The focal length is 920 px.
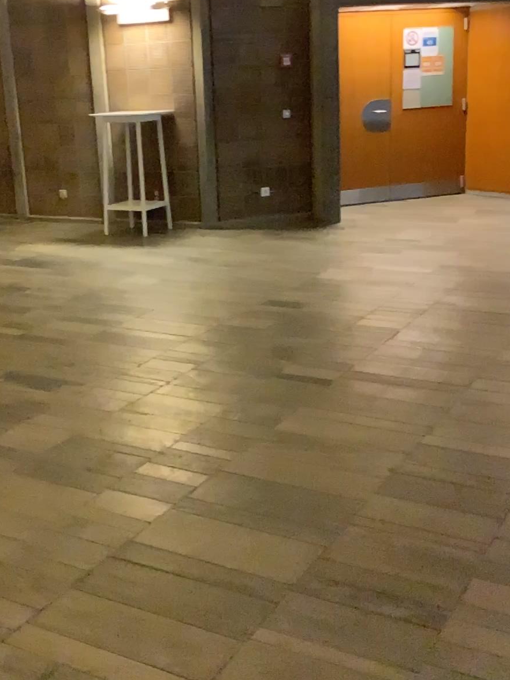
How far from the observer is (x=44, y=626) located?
8.55 ft

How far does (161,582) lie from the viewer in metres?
2.82

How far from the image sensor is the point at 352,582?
2809 millimetres

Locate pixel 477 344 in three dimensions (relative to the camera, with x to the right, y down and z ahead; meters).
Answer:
(1.18, 0.02, 4.97)

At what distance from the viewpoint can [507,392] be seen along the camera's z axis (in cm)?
431

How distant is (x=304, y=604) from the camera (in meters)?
2.70

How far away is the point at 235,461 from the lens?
3.67 m

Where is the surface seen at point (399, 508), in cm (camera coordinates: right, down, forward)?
(50, 59, 327)

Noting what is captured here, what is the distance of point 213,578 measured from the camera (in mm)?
2841

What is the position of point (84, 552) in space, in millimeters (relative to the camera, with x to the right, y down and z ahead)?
(-556, 689, 2992)

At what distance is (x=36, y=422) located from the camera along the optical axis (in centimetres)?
411

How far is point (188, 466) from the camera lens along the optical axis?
364 centimetres
